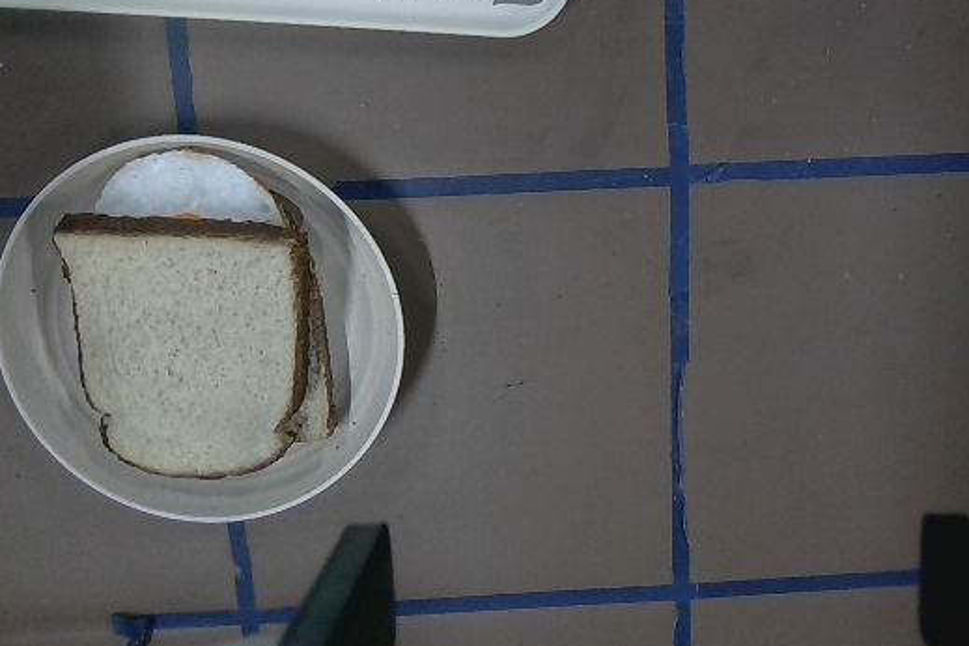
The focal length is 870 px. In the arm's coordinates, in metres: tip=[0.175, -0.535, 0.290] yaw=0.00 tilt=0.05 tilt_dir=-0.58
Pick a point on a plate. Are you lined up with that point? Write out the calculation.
Plate: pixel (32, 295)
Where the gripper would land: (587, 260)
Gap right in the image: about -0.280 m
Gap up in the image: about -0.009 m
Image right, in the arm's axes = (cos(yaw), sin(yaw)) = (cos(0.00), sin(0.00)) = (1.000, 0.000)
Image up, in the arm's axes = (-sin(yaw), cos(yaw)) = (0.000, 1.000)
Move = gap right * image right + gap up * image up = -0.280 * (1.000, 0.000) + (-0.009) * (0.000, 1.000) = (-0.280, -0.009) m
Goal = tip + move = (0.175, -0.535) + (-0.280, -0.009) = (-0.105, -0.544) m
Distance to move = sqrt((-0.280)^2 + (-0.009)^2) = 0.280 m
Lined up (within 0.02 m)? 0.280 >= 0.02, so no
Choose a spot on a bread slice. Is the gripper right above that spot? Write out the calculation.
Bread slice: pixel (191, 308)
Where the gripper would land: (587, 260)
Gap right in the image: about -0.189 m
Gap up in the image: about -0.011 m
Image right, in the arm's axes = (cos(yaw), sin(yaw)) = (cos(0.00), sin(0.00)) = (1.000, 0.000)
Image up, in the arm's axes = (-sin(yaw), cos(yaw)) = (0.000, 1.000)
Move = gap right * image right + gap up * image up = -0.189 * (1.000, 0.000) + (-0.011) * (0.000, 1.000) = (-0.189, -0.011) m
Goal = tip + move = (0.175, -0.535) + (-0.189, -0.011) = (-0.014, -0.546) m
Distance to move = sqrt((-0.189)^2 + (-0.011)^2) = 0.189 m
Lined up (within 0.02 m)? 0.189 >= 0.02, so no
